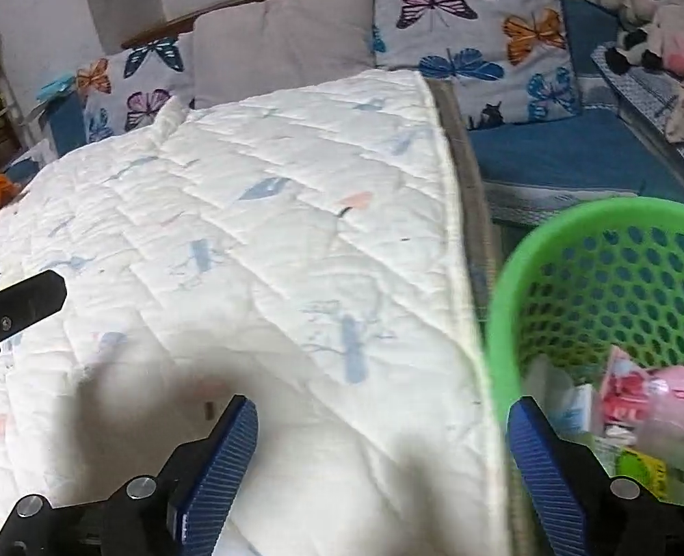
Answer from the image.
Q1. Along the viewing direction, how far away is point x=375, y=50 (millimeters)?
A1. 1062mm.

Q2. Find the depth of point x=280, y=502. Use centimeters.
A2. Maybe 17.4cm.

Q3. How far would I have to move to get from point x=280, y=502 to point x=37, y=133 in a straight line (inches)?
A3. Around 81.1in, point to point.

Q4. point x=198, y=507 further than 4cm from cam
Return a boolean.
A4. True

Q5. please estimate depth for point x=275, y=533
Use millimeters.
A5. Close to 163mm.

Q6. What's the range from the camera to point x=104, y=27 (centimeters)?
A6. The camera is 134.1cm from point x=104, y=27.

